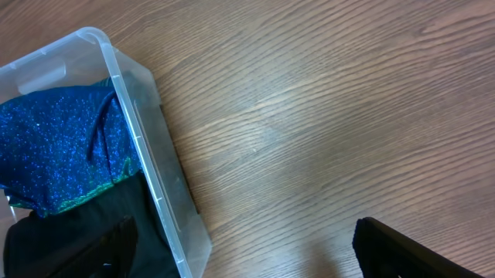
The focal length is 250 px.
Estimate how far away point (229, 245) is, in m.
0.435
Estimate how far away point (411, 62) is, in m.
0.375
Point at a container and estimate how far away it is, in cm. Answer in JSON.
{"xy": [80, 59], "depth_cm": 36.0}
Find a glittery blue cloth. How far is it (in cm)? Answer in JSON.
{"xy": [69, 154], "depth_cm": 33.8}
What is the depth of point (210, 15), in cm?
42.2
